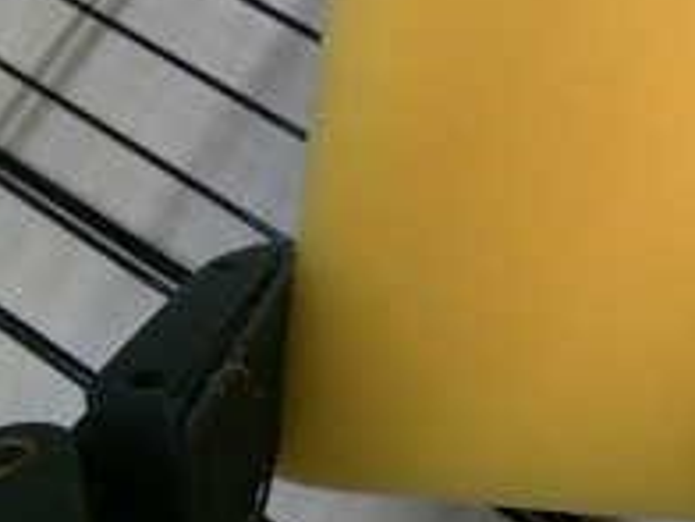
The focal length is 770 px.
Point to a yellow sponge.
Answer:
[572,168]

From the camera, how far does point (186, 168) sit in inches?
7.51

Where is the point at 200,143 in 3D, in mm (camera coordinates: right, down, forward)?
(-34, -28, 191)

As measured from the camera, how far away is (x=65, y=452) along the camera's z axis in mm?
71

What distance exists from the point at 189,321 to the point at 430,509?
94 millimetres

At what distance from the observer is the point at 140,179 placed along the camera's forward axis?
0.633ft

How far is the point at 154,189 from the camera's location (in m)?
0.191

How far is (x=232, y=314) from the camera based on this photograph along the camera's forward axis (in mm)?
84

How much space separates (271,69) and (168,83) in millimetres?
26

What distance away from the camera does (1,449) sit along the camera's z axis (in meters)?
0.073

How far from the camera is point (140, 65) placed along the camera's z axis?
0.200 metres

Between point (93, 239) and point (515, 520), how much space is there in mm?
114

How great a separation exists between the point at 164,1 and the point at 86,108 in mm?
33

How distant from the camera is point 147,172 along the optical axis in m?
0.193

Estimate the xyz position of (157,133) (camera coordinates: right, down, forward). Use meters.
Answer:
(-0.044, -0.030, 0.195)
